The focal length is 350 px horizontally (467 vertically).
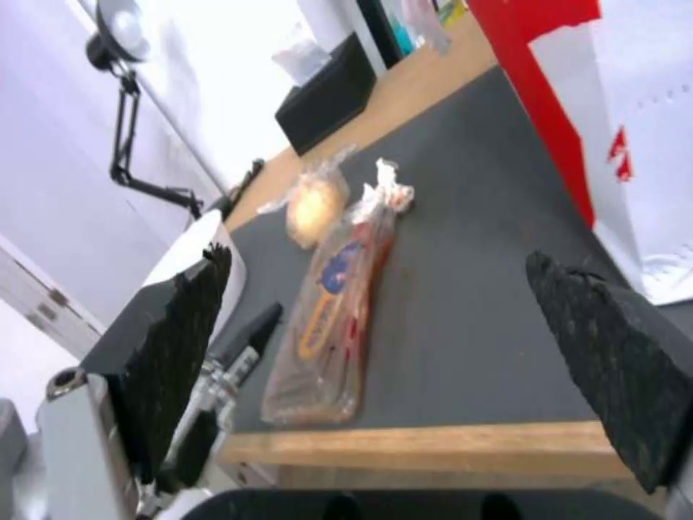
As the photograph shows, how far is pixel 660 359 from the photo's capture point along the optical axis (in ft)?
0.240

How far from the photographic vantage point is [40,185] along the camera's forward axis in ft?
3.356

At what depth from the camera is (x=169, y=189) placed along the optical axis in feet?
3.254

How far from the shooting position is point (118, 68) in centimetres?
82.2

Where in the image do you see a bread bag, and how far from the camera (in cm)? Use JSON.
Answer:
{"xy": [328, 318], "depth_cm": 33.3}

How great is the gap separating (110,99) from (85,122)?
0.109 metres

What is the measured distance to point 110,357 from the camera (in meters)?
0.079

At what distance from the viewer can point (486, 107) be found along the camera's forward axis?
0.439 m

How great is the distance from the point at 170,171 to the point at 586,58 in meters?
1.200

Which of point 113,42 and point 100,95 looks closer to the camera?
point 113,42

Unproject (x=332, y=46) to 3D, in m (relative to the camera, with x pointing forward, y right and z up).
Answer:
(0.892, -0.040, 0.409)

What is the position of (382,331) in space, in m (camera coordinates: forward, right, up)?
(0.340, 0.034, -0.052)

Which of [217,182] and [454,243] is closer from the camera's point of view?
[454,243]

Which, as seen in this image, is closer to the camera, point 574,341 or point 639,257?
point 574,341

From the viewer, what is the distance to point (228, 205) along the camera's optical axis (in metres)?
1.009

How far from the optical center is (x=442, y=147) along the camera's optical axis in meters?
0.452

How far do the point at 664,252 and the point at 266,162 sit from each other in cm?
100.3

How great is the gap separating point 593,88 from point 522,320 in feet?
0.433
